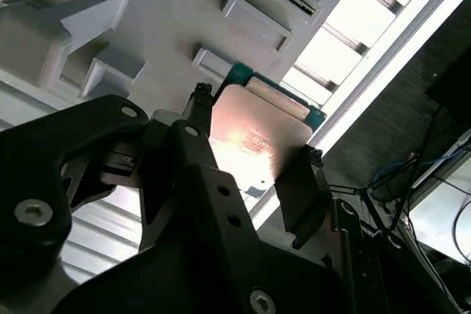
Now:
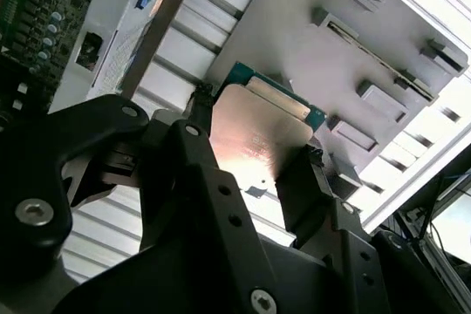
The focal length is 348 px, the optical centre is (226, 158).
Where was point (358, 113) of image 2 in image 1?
[229, 40]
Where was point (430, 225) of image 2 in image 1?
[406, 216]
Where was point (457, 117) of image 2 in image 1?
[365, 48]
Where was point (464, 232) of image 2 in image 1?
[445, 224]
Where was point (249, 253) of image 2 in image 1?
on the gripper
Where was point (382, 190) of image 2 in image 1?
hidden
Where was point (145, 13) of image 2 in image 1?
out of view
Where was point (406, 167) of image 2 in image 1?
hidden
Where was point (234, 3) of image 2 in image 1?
out of view
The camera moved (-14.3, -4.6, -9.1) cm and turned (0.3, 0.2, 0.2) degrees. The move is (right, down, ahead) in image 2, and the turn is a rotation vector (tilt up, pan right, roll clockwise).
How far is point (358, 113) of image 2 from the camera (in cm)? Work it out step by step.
Same point in image 1: (229, 40)
Lens distortion: small
With the camera's turn undone = (229, 40) rotated by (-0.3, -0.2, -0.2) degrees = (227, 42)
Shift in x = 227 − 358 = -131 px
Pixels from centre = 227 − 226 = 1 px
Depth = (focal length × move right − pixels from centre × move ahead) / shift = (348 × (-14.3) − 1 × (-9.1)) / (-131) = (-4976.4 − (-9.1)) / (-131) = -4967.3 / (-131) = 37.9 cm
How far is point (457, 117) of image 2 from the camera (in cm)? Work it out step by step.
Same point in image 1: (365, 48)
Lens distortion: small
With the camera's turn undone = (365, 48) rotated by (-0.3, -0.2, -0.2) degrees = (363, 50)
Shift in x = 363 − 457 = -94 px
Pixels from centre = 363 − 226 = 137 px
Depth = (focal length × move right − pixels from centre × move ahead) / shift = (348 × (-14.3) − 137 × (-9.1)) / (-94) = (-4976.4 − (-1246.7)) / (-94) = -3729.7 / (-94) = 39.7 cm
